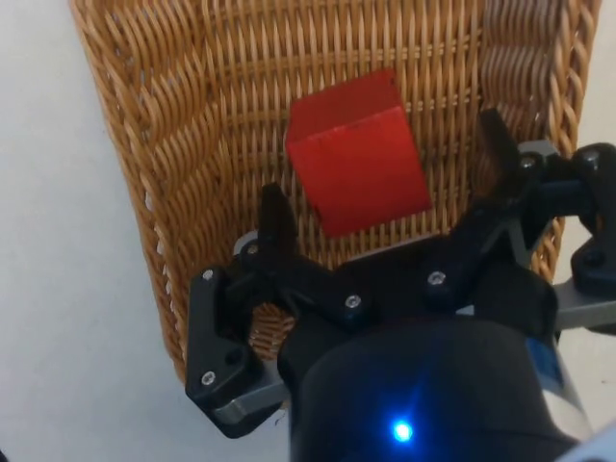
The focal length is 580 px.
Question: What's the distance to the spot at (404,127) from the camera position in meters?
Answer: 0.229

Question: Quick one: depth of the spot at (300,243) in meters?
Answer: 0.325

Question: Give an estimate of the distance between the spot at (404,127) and the spot at (231,33). I need it in meters.
Answer: 0.094

Question: Estimate depth: the spot at (76,237). I need it in meters.
Answer: 0.351

